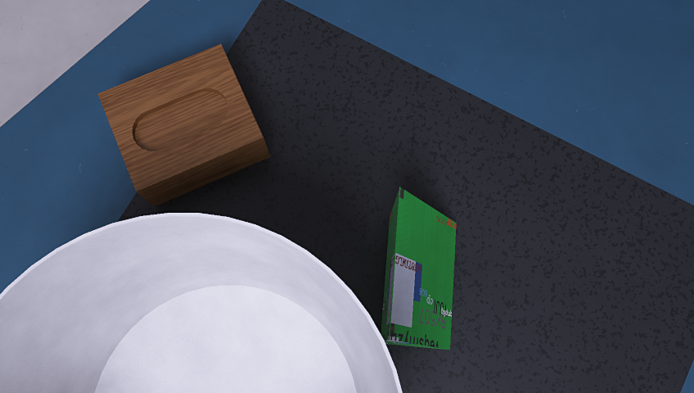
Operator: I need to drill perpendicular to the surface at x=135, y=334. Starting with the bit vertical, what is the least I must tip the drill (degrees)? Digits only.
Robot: 0
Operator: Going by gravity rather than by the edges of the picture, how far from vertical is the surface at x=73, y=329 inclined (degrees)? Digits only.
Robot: 7
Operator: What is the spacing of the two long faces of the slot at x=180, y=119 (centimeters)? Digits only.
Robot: 3.4
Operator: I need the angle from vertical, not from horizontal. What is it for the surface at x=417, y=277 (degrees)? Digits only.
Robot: 30
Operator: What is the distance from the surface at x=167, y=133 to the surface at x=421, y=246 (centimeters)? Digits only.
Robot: 21.2
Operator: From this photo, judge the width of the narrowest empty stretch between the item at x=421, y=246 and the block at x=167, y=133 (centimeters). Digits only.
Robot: 11.0
